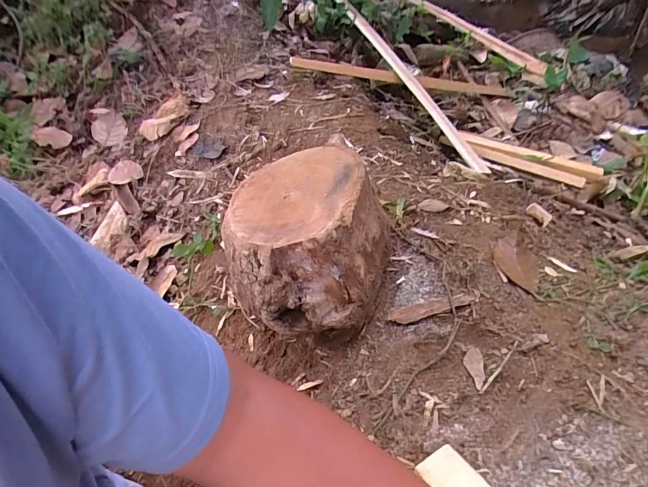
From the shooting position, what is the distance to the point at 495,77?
1.27 metres

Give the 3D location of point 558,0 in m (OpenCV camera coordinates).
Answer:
(1.135, -1.176, 1.996)

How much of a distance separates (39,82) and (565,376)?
1550mm

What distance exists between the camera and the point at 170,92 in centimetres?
112.2

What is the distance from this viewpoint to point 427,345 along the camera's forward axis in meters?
0.49

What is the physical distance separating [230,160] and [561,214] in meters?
0.66

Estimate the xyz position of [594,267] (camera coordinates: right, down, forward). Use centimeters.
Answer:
(39.9, 3.5, 61.0)

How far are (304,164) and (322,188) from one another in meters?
0.06

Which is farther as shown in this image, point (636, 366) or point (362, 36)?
point (362, 36)

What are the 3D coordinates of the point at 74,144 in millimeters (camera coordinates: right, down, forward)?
(-679, -270, 1067)

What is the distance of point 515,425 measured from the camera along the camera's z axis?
0.42 meters

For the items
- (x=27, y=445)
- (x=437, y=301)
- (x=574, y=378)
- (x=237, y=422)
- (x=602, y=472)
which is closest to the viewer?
(x=27, y=445)

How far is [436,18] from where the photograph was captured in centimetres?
156.1

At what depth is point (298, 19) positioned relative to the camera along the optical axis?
4.616 feet

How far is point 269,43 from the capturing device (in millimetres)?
1295

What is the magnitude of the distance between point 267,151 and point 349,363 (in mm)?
560

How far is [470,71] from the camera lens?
1.38m

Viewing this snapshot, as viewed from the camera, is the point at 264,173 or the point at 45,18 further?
the point at 45,18

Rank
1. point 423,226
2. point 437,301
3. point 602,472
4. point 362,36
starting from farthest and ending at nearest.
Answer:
1. point 362,36
2. point 423,226
3. point 437,301
4. point 602,472

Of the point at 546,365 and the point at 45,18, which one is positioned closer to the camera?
the point at 546,365

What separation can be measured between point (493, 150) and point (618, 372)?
0.67 meters

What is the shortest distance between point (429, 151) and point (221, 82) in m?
0.58

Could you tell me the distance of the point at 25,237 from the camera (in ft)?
0.64
